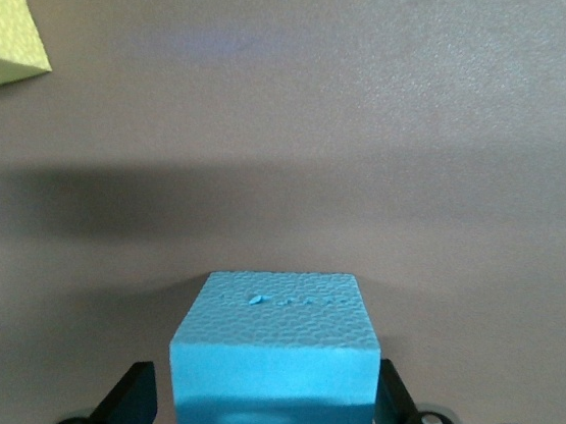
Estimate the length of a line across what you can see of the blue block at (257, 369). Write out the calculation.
True size ≈ 5.8 cm
Endpoints: (171, 369), (378, 369)
Apparent size = 378 − 171 = 207 px
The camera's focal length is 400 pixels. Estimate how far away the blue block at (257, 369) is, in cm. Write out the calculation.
Depth = focal length × true size / apparent size = 400 × 5.8 / 207 = 11.2 cm
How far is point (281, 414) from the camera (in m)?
0.11
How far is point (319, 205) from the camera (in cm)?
16.0
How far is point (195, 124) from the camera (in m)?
0.15
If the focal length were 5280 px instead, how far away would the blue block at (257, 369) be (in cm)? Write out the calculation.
Depth = focal length × true size / apparent size = 5280 × 5.8 / 207 = 147.9 cm
